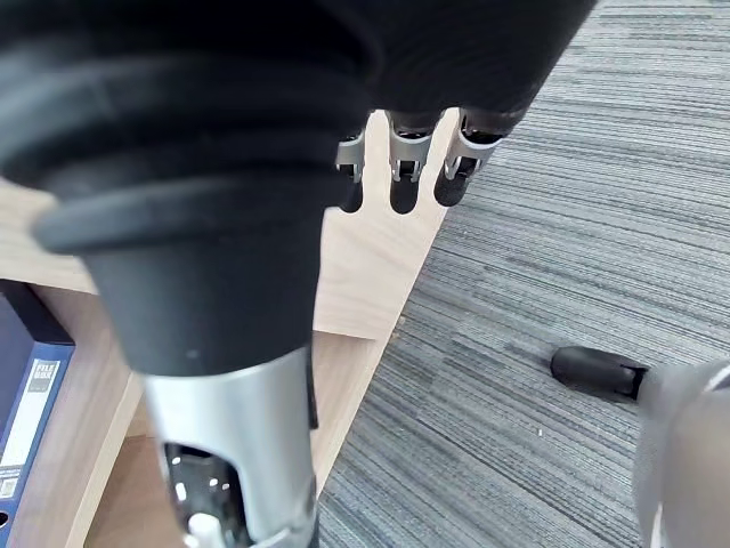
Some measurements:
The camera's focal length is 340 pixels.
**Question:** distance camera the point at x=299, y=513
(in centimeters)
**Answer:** about 7.2 cm

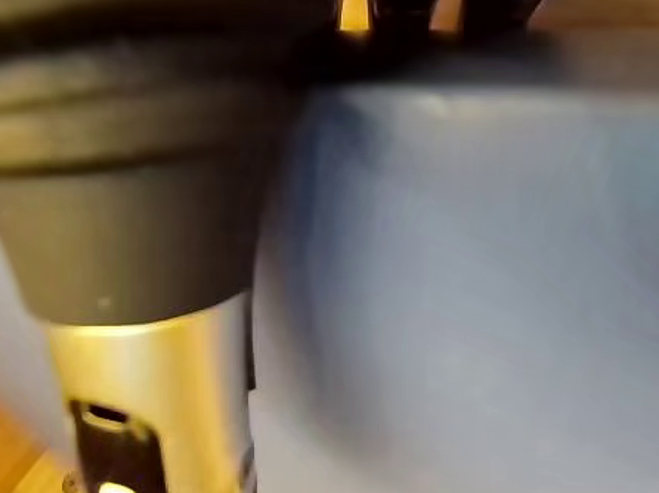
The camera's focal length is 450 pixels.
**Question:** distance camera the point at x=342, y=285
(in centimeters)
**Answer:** about 10.8 cm

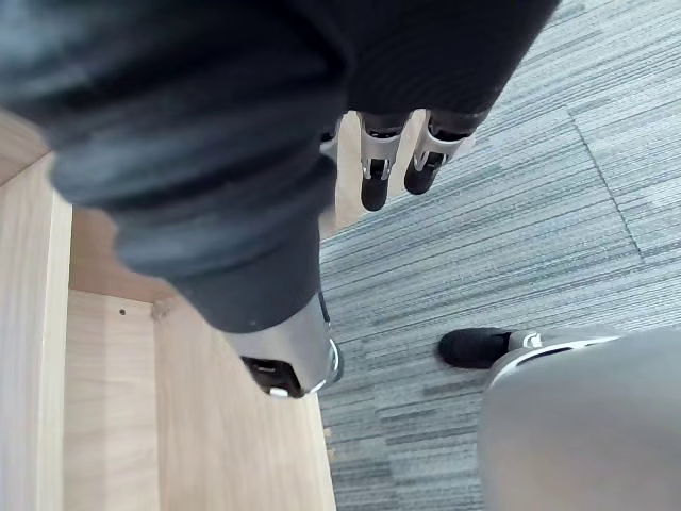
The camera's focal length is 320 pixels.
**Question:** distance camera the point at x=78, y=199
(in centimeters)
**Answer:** about 7.7 cm

